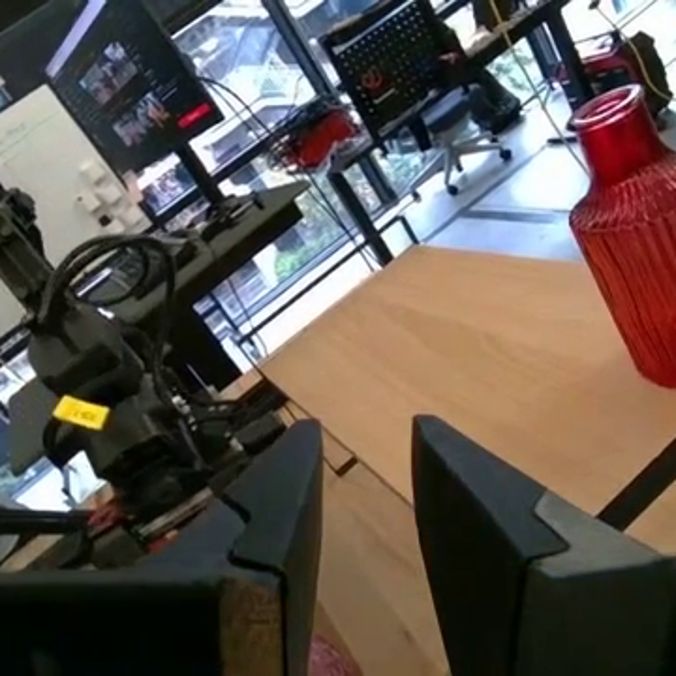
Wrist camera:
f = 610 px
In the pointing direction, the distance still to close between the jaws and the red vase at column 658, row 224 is 5.4 inches.
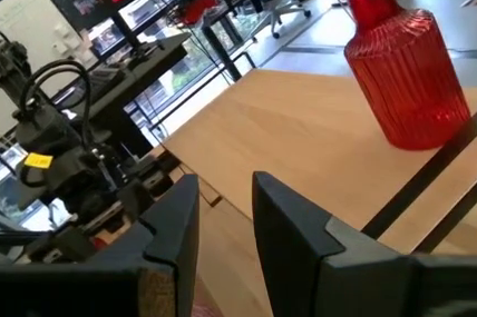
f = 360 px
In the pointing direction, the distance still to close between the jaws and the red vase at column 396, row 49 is 5.4 inches.
